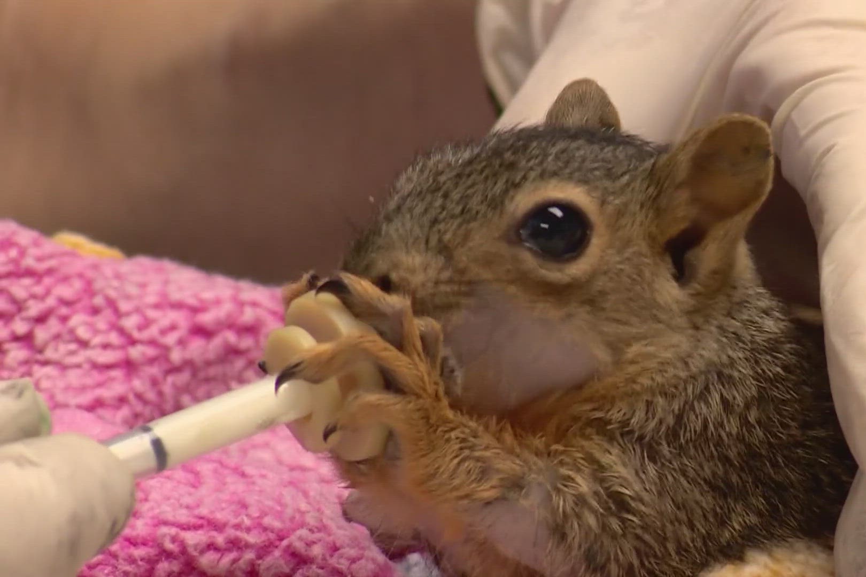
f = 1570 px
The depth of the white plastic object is 7.9 in.
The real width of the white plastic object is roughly 0.6 in.
